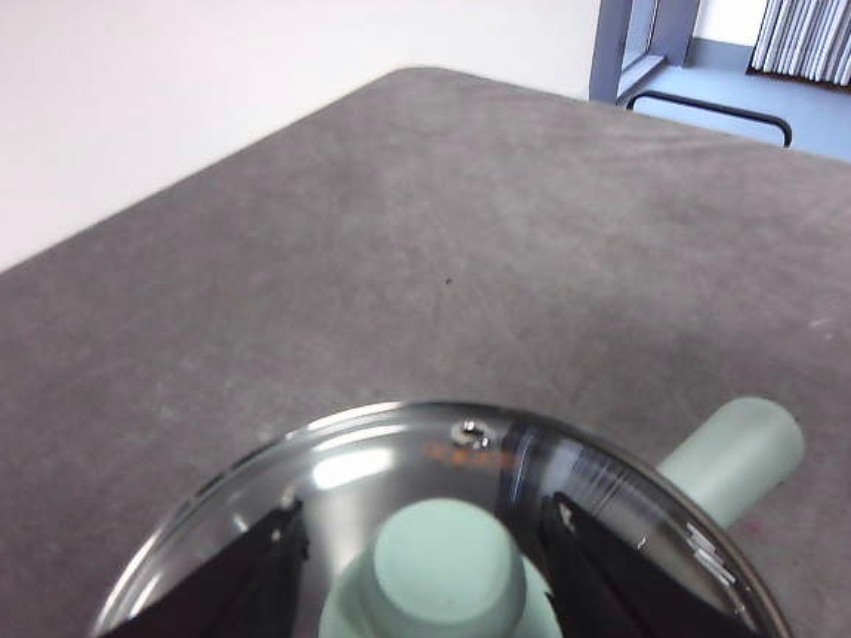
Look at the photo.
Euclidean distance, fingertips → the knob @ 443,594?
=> 1.4 cm
